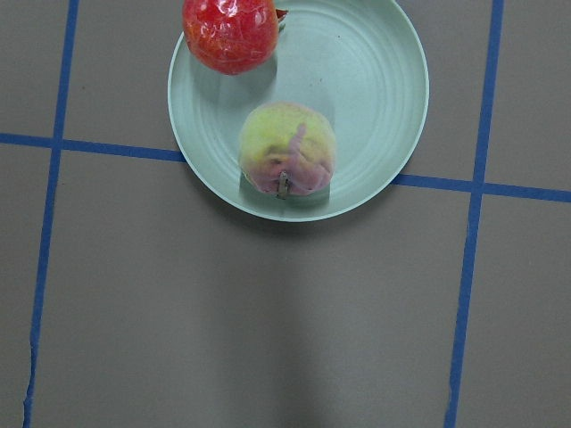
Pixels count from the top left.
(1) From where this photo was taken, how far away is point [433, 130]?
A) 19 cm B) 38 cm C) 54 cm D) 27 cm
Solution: B
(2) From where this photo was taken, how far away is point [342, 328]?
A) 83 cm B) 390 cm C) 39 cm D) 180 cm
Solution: C
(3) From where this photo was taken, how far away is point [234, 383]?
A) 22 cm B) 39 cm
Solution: B
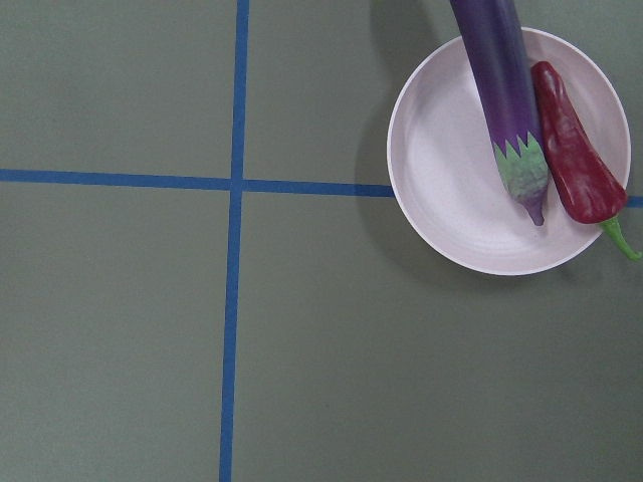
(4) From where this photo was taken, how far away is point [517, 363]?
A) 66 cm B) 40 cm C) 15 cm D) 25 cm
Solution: B
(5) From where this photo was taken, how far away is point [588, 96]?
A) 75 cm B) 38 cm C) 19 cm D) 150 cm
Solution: B
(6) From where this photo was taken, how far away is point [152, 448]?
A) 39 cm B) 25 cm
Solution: A
